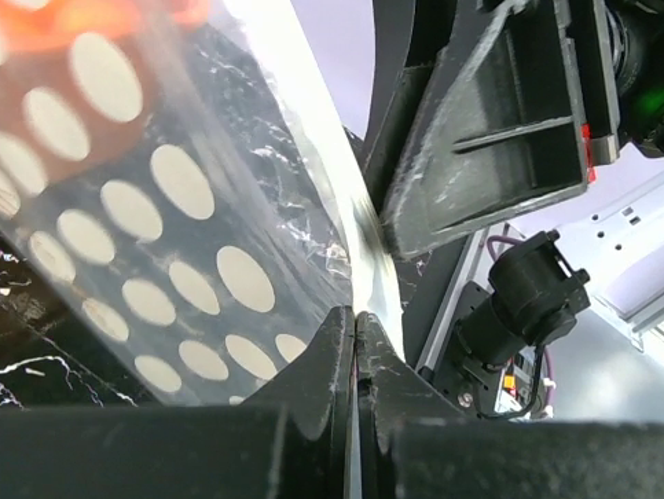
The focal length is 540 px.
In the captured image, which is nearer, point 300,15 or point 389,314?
point 389,314

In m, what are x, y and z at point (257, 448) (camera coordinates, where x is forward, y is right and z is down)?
(0.034, -0.005, 0.013)

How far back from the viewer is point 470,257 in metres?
0.68

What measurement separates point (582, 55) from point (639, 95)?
114mm

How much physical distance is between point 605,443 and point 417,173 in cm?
11.1

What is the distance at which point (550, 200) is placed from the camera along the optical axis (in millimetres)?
168

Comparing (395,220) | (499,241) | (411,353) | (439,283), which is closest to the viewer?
(395,220)

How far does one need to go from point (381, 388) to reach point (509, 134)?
0.10 meters

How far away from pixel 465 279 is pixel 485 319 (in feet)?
0.38

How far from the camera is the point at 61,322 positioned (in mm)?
377

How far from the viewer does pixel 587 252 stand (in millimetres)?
460

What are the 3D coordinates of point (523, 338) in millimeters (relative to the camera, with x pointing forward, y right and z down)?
(500, 183, 85)

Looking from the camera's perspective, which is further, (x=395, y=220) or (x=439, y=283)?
(x=439, y=283)

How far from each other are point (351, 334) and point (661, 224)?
41.7 centimetres

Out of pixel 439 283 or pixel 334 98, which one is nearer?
pixel 439 283

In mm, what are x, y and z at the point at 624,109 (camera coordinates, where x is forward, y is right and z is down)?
(270, 153, -73)

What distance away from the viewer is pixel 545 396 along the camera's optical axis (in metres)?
0.57

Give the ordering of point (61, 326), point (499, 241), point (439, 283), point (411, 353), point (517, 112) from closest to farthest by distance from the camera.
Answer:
point (517, 112) → point (61, 326) → point (411, 353) → point (439, 283) → point (499, 241)

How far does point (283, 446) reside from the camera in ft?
0.12

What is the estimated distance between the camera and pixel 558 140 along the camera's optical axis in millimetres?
168

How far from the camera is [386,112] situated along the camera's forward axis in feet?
0.52

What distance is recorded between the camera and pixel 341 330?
0.416 ft

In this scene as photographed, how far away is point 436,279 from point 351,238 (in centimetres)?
50.6
